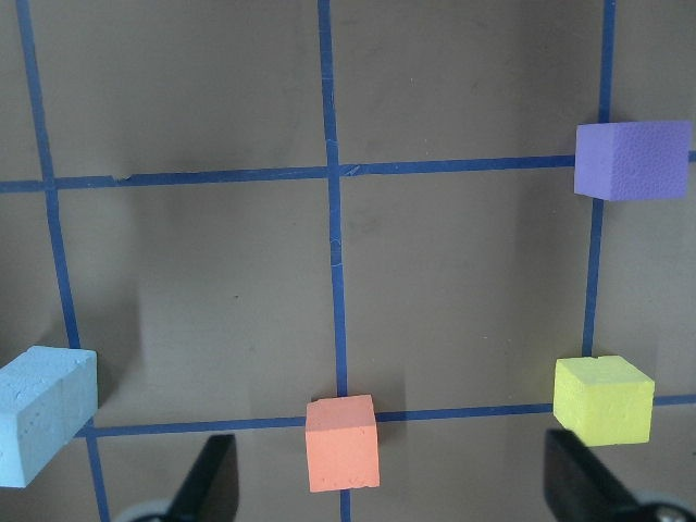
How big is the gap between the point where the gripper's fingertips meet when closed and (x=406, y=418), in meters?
0.347

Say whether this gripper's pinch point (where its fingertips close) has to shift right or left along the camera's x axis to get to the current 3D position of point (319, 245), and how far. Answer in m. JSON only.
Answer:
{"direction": "left", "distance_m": 0.043}

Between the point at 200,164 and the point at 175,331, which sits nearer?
the point at 200,164

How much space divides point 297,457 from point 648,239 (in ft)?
1.284

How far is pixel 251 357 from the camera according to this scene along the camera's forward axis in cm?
47.1

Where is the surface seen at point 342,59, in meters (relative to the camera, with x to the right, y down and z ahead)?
(-0.010, -0.164, 0.416)

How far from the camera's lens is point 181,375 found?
18.64 inches

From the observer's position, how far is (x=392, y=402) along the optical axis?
0.487m

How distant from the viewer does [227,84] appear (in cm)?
41.8

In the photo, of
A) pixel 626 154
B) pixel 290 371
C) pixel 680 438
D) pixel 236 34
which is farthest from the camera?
pixel 680 438

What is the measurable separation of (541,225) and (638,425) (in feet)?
0.632

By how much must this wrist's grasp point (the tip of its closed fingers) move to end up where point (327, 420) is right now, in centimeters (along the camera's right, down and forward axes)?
(-3.4, 8.3, 28.2)

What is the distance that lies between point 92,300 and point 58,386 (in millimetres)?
81

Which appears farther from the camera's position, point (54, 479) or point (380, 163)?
point (54, 479)

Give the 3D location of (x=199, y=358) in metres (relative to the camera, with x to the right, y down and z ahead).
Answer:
(-0.145, 0.094, 0.470)

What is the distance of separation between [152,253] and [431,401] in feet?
0.966

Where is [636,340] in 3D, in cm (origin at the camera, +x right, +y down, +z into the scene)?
(27.1, 8.0, 48.1)

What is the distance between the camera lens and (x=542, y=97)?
428 mm

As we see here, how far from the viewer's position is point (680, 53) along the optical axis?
1.391 ft

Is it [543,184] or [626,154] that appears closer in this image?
[626,154]

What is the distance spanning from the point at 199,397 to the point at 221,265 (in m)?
0.132

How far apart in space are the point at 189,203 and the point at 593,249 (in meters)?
0.365

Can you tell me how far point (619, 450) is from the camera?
508 millimetres

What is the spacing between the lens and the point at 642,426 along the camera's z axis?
434 millimetres

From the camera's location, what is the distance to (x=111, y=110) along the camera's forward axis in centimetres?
41.9

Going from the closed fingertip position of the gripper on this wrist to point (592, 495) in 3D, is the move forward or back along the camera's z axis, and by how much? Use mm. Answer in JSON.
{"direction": "back", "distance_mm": 43}

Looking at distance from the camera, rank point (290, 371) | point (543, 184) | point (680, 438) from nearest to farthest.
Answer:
point (543, 184) < point (290, 371) < point (680, 438)
